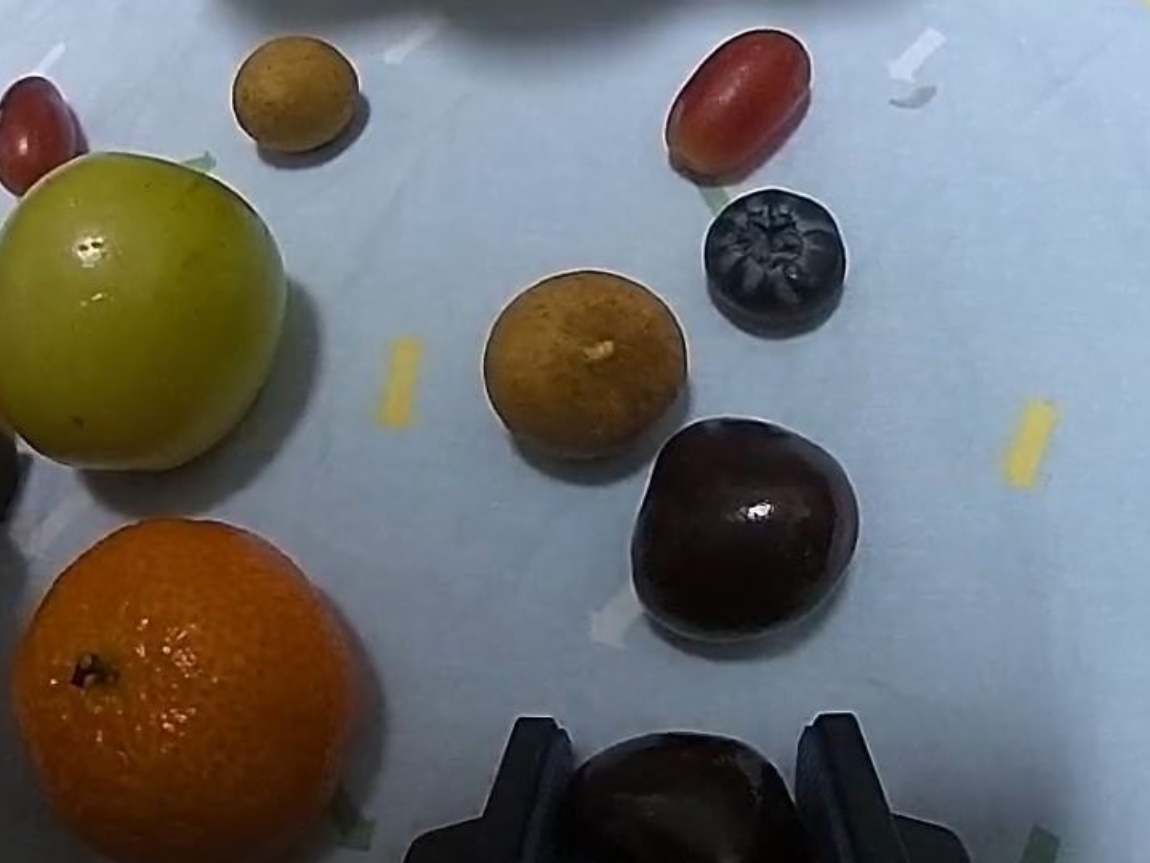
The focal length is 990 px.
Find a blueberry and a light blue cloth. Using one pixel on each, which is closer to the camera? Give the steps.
Blueberry: pixel (769, 248), depth ≈ 14.4 cm
Light blue cloth: pixel (1134, 16), depth ≈ 17.5 cm
Comparison: 14.4 < 17.5
Closer: blueberry
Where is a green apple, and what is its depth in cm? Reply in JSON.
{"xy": [128, 321], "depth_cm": 11.5}
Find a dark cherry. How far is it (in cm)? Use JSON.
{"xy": [689, 826], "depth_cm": 10.3}
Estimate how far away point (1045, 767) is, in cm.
12.6
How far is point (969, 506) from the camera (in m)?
0.140
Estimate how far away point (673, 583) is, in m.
0.123
